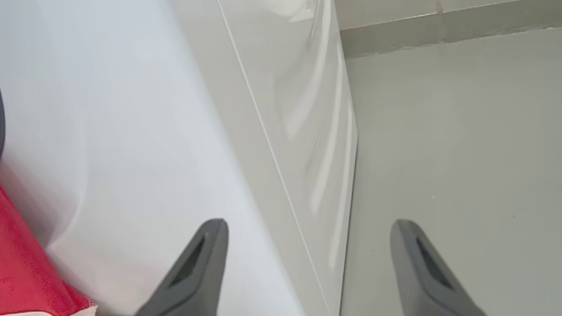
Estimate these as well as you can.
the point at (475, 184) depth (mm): 580
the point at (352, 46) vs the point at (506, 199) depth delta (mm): 429
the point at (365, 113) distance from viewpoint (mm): 810
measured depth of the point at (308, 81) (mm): 422
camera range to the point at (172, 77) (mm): 214
